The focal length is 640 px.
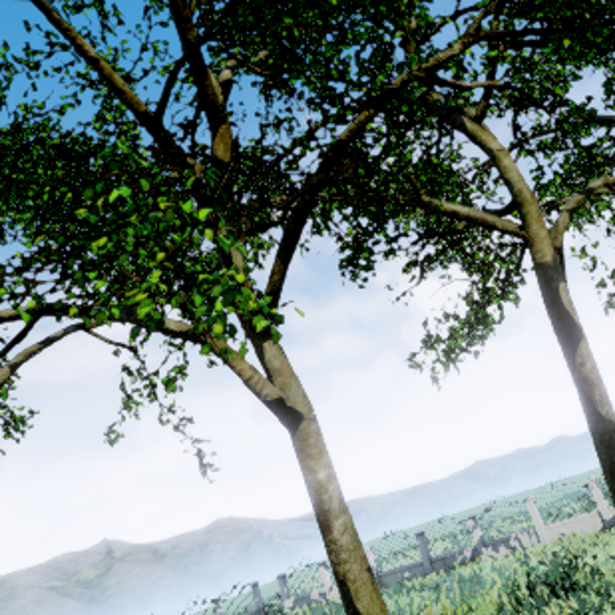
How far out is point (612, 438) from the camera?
1634cm

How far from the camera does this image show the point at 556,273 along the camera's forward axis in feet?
57.4

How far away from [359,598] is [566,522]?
2264 cm

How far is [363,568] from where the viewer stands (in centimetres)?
1170

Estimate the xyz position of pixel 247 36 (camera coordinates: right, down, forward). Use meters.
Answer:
(-1.13, -5.28, 11.70)

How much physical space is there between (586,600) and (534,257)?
920 centimetres

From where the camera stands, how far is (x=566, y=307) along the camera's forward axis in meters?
17.2

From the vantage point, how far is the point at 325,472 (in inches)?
484

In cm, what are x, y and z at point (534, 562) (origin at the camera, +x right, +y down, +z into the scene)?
(875, 945, 2557)

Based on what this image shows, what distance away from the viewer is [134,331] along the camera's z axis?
8.02 m

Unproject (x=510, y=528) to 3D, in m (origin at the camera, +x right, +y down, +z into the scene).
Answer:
(12.81, 13.35, 41.59)

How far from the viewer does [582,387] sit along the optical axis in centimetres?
1679

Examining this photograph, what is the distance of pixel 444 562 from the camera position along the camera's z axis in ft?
112

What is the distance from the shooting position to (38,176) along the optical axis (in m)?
15.7
